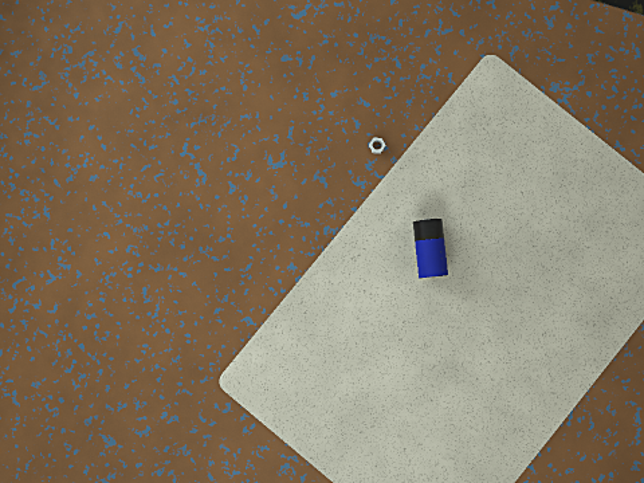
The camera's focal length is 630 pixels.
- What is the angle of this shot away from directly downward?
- 5°.
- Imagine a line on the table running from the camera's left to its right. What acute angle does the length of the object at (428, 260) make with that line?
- 84°.
